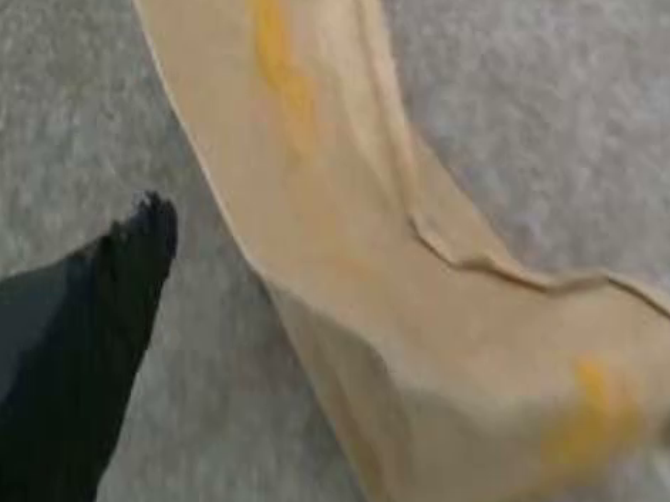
**The spot at pixel (66,337) or the spot at pixel (645,181): which one is farther away from the camera?**
spot at pixel (645,181)

**Which sits in front relative to the camera, the spot at pixel (104,155) or the spot at pixel (12,398)?**
spot at pixel (12,398)

**What's the distance between the spot at pixel (467,280) and the spot at pixel (505,194)? [cm] Digits only.**
8.6

**how far the spot at pixel (104,155) from the spot at pixel (66,337)
[cm] Digits only.**
14.1

**From the camera, how far is the spot at pixel (316,212)? [cm] Digits only.**
16.1

**Distance between the spot at pixel (12,398) and the spot at pixel (645,181) please
[cm] Digits only.**
24.4

**Work out how far the spot at pixel (467,280) is from the camera's viewpoint. [cm] Digits only.**
17.0

**What's the depth to the spot at pixel (505,194)? [cm] Digits only.**
24.8

